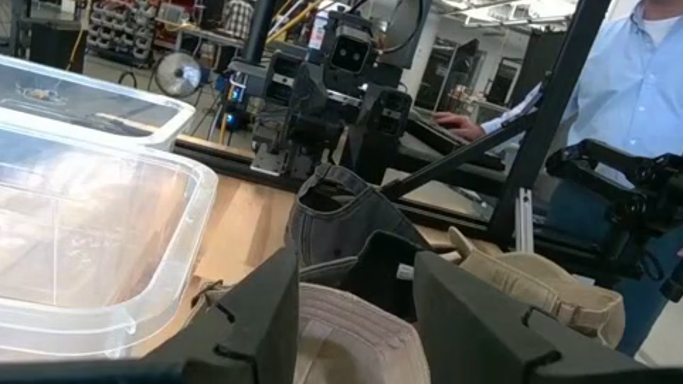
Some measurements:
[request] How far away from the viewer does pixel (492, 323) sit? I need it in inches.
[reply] ~2.8 inches
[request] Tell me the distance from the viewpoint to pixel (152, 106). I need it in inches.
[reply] ~18.6 inches
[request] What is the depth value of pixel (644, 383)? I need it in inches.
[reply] ~1.7 inches
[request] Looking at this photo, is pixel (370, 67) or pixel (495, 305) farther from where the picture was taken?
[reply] Pixel (370, 67)
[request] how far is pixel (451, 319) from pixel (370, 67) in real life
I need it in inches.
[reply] ~22.2 inches
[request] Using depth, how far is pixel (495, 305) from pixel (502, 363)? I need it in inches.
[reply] ~0.5 inches
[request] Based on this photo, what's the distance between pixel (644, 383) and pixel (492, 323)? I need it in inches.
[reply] ~1.1 inches
